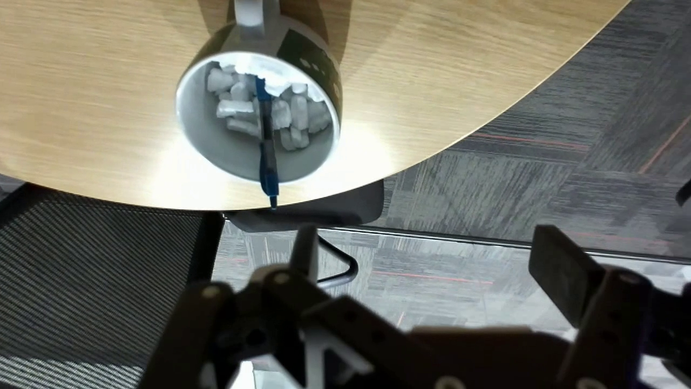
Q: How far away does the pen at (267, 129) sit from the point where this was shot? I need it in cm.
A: ~32.3 centimeters
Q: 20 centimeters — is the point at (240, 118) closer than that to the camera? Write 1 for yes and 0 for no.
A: 0
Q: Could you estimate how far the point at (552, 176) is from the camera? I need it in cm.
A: ~147.1 centimeters
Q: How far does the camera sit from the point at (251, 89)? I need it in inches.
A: ~13.1 inches
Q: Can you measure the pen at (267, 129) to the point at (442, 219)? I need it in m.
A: ~1.464 meters
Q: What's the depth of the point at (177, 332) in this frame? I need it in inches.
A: ~3.6 inches
